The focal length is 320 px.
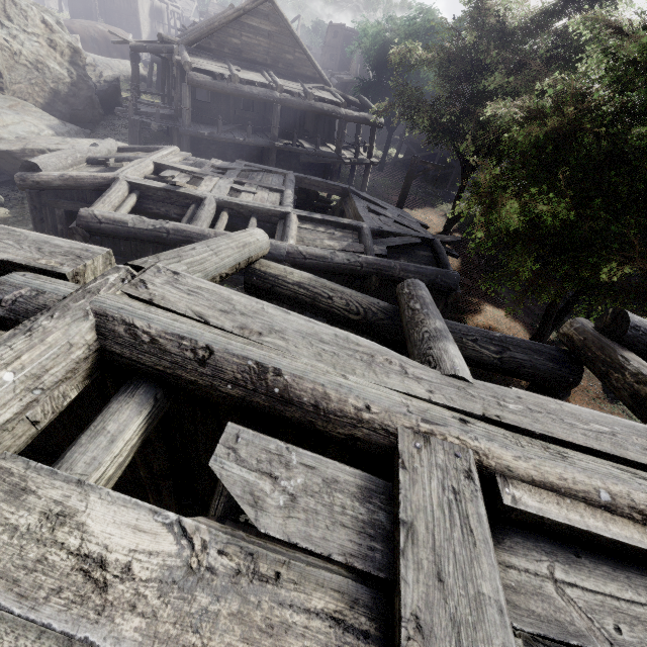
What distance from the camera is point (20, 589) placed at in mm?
1012

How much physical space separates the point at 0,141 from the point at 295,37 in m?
15.0

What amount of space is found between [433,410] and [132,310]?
1759 millimetres

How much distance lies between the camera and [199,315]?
196cm

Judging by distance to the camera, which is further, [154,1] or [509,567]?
[154,1]

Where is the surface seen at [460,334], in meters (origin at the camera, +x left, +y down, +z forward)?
(-1.79, 0.14, 4.22)

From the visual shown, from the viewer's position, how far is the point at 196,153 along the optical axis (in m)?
19.0

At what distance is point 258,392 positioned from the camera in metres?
1.69

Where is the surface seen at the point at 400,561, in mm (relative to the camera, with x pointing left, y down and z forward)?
(-285, 876, 1190)

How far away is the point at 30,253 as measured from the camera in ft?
6.91

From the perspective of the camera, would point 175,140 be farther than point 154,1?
No

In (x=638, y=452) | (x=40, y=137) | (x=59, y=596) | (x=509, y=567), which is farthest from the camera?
(x=40, y=137)

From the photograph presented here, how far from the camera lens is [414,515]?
4.36 feet

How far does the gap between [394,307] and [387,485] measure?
3.08 m

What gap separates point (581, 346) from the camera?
3.83 metres

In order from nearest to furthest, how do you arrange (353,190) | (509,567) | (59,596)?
(59,596), (509,567), (353,190)

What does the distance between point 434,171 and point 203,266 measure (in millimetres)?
34677

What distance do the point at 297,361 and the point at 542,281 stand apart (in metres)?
9.67

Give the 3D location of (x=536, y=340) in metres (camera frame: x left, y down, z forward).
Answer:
(-8.29, 0.65, 12.61)

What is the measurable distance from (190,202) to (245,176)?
136 inches

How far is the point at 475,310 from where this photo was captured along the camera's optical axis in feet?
47.8

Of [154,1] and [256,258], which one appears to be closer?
[256,258]

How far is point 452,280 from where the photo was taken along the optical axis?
816cm
